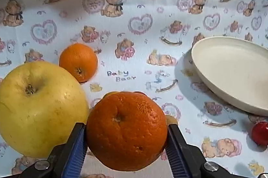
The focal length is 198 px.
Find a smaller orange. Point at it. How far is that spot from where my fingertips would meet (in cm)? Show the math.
Where the fingertips would meet: pixel (123, 128), depth: about 13.1 cm
Smaller orange: pixel (78, 61), depth: about 23.9 cm
Ahead = object depth - fingertip depth = 23.9 - 13.1 = 10.8 cm
Right of the fingertips: about -5.6 cm
Down from the fingertips: about -5.4 cm
Straight-line distance = sqrt(ahead^2 + right^2 + down^2) = sqrt(10.8^2 + (-5.6)^2 + (-5.4)^2) = 13.3 cm
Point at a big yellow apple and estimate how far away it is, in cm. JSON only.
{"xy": [39, 106], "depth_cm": 13.2}
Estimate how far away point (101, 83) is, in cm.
26.3
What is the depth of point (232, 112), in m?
0.216
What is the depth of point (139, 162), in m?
0.101
